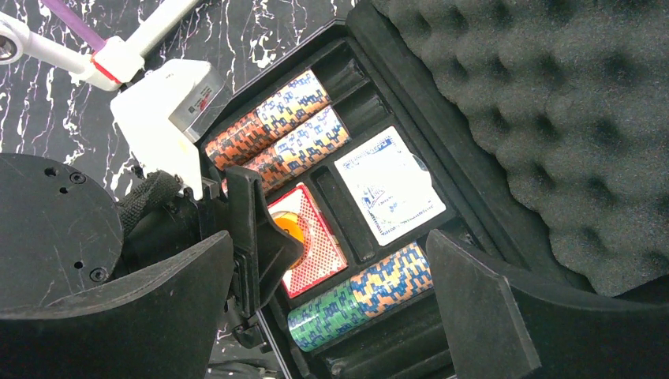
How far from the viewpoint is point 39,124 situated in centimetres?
50.9

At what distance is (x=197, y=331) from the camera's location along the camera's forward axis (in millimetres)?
109

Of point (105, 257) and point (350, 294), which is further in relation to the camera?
point (350, 294)

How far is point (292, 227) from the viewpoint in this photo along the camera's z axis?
1.048ft

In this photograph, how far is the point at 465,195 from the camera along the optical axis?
0.875ft

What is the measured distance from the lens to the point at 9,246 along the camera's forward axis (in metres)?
0.100

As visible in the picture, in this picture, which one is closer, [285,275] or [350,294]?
[350,294]

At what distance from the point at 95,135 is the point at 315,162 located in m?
0.346

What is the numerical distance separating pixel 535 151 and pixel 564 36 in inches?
2.83

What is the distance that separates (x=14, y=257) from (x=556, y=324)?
0.462 feet

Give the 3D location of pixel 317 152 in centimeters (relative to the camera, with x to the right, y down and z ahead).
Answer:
(-1.7, -3.8, 32.1)

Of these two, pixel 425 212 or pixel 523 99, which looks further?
pixel 425 212

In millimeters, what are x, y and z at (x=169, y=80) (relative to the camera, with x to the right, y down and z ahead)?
(-87, -59, 177)

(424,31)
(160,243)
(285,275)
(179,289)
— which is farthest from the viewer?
(285,275)

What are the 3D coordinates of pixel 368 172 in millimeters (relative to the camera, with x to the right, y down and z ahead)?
(30, -19, 316)

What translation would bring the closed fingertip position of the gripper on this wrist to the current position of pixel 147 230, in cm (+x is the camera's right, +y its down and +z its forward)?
(-10.3, 0.2, 4.0)

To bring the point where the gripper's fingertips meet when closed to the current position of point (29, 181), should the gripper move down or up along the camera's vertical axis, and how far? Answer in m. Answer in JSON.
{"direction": "up", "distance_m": 0.023}

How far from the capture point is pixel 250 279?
8.62 inches

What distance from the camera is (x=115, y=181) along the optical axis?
44.7 centimetres

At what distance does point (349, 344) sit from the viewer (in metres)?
0.314

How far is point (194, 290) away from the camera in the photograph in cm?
10.6

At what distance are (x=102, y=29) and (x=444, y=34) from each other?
49.6cm

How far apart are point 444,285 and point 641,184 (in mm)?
145

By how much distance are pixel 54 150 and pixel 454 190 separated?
1.812 feet

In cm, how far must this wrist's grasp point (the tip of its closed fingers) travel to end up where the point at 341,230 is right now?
17.7

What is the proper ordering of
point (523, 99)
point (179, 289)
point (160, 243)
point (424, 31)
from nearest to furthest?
point (179, 289), point (160, 243), point (523, 99), point (424, 31)

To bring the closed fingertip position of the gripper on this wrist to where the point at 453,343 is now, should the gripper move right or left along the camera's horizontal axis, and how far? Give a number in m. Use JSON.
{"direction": "right", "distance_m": 0.043}
